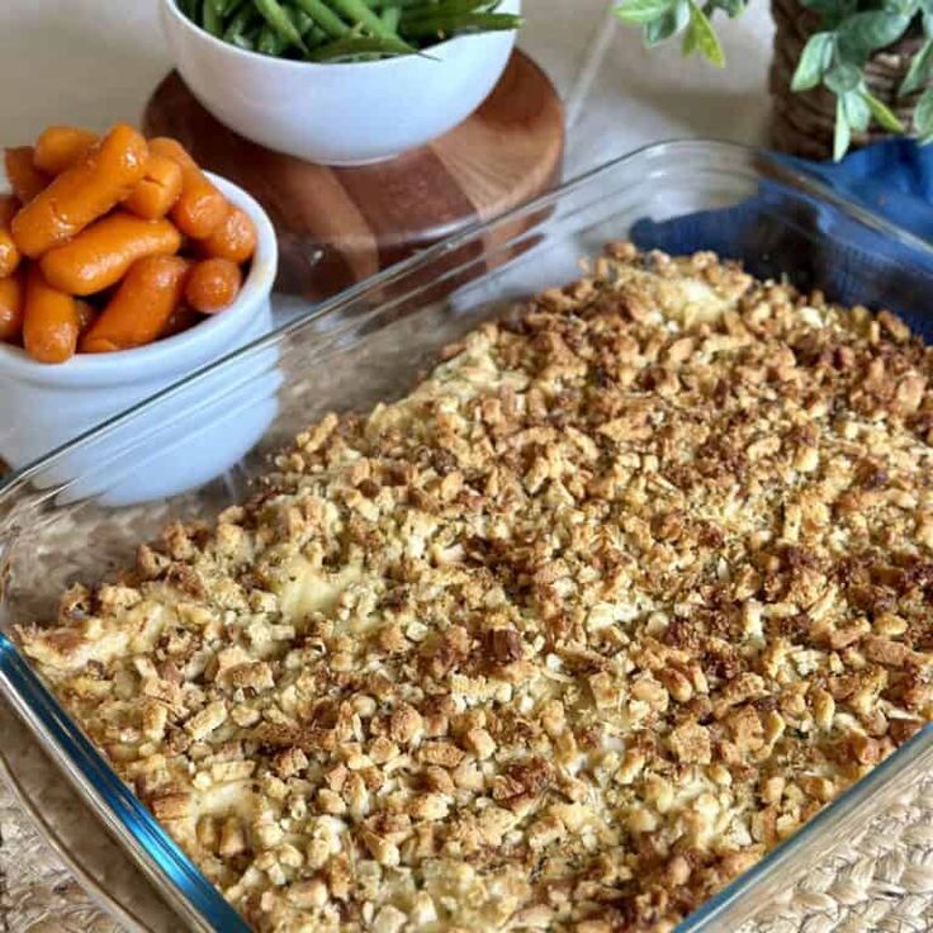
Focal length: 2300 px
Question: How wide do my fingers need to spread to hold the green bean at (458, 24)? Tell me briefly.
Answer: Approximately 0.008 metres.

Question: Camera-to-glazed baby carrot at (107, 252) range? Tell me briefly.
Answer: 0.886 metres or so.

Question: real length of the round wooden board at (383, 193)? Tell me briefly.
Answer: Estimated 0.181 metres.

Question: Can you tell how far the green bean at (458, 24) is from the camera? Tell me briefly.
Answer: Roughly 0.960 metres.

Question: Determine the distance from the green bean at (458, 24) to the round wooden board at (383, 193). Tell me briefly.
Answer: ~0.082 metres

